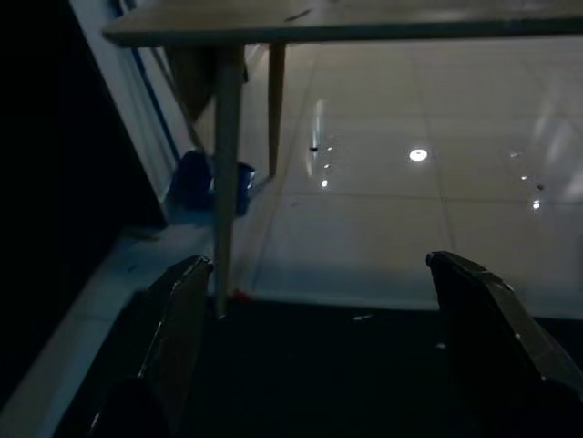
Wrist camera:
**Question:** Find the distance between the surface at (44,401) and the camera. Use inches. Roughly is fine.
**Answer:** 34 inches.

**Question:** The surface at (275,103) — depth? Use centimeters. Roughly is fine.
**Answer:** 117 centimeters.

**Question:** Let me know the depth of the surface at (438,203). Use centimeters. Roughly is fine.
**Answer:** 127 centimeters.

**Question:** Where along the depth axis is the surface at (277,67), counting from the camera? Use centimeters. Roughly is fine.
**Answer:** 108 centimeters.

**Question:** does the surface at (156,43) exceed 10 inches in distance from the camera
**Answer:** Yes.

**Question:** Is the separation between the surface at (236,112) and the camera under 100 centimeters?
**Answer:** Yes.

